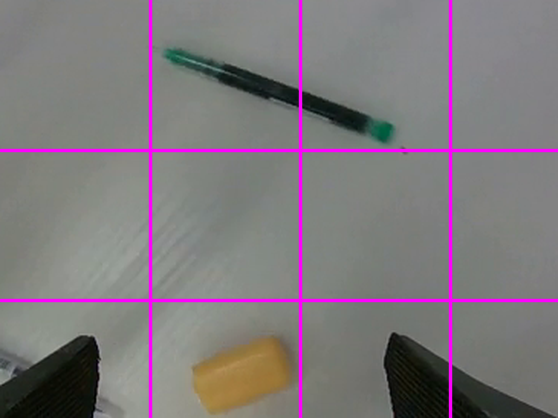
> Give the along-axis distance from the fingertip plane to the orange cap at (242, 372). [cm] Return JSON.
{"value_cm": 5.4}
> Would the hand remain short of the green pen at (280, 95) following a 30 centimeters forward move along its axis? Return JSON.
{"value": false}
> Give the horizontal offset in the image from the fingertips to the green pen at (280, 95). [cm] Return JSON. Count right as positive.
{"right_cm": 1.9}
